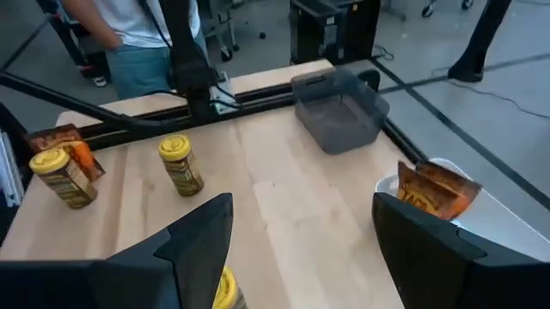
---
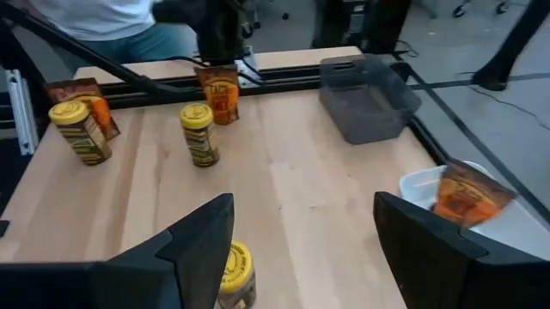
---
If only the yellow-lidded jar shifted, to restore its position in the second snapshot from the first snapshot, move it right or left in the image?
left

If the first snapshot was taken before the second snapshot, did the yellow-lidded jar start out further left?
no

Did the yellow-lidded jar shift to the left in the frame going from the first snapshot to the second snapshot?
yes

